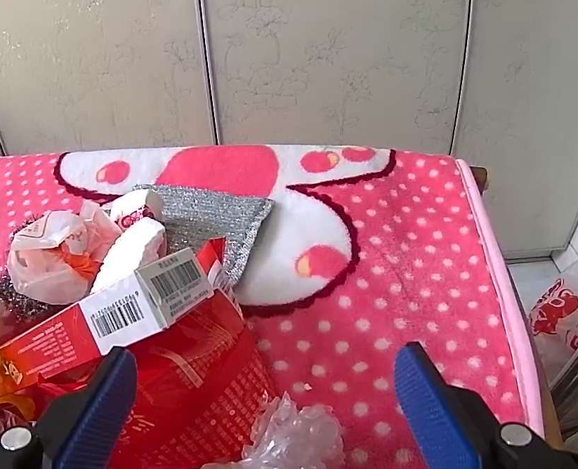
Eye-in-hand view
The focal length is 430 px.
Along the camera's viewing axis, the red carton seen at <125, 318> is 14.0 centimetres out.
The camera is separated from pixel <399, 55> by 58.1 centimetres.
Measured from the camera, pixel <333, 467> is 15.8 centimetres away.
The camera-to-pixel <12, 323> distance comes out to 21.2 centimetres.
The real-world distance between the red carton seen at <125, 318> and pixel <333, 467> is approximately 10.2 centimetres.
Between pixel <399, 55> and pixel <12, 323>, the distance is 58.3 centimetres.
